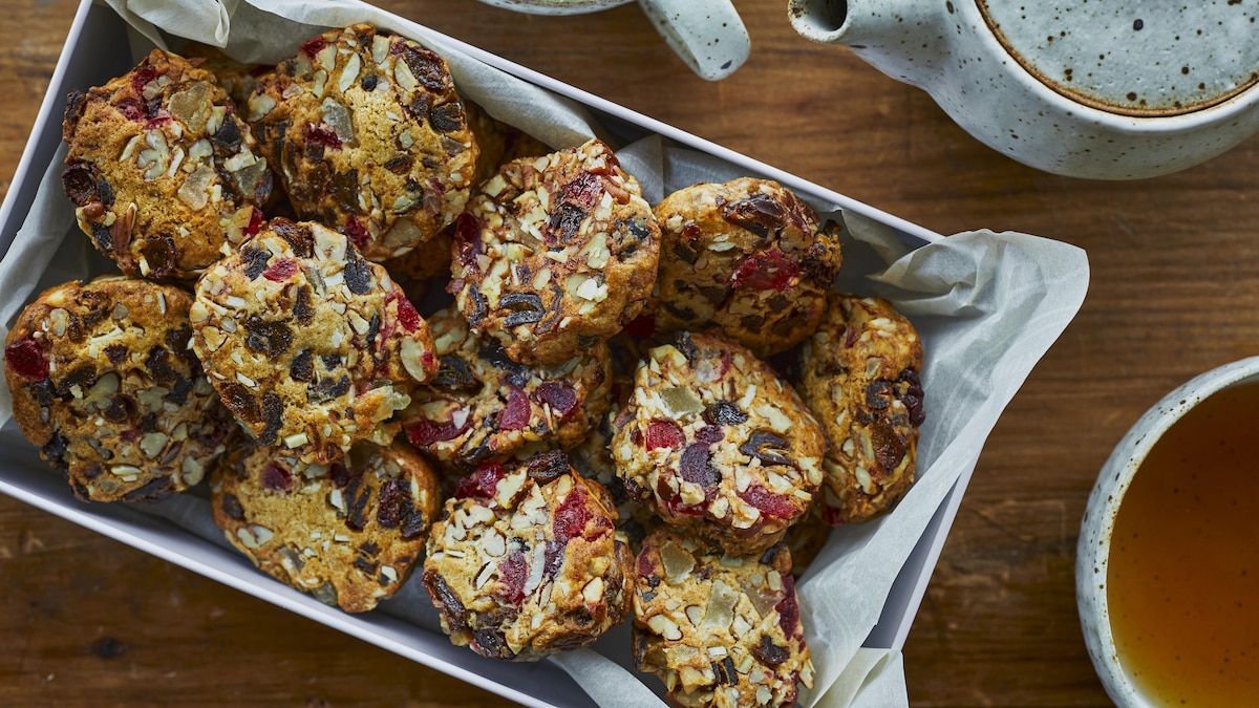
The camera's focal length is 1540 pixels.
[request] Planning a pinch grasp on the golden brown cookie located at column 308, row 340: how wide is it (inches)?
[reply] 2.3
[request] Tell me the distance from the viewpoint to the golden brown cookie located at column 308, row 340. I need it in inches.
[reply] 14.6
